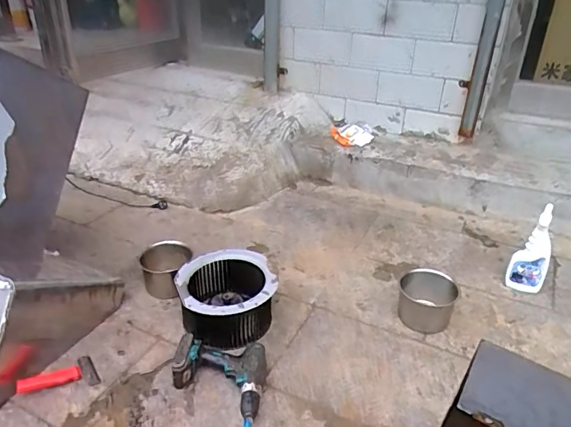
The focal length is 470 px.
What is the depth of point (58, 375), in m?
1.047
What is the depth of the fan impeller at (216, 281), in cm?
122.4
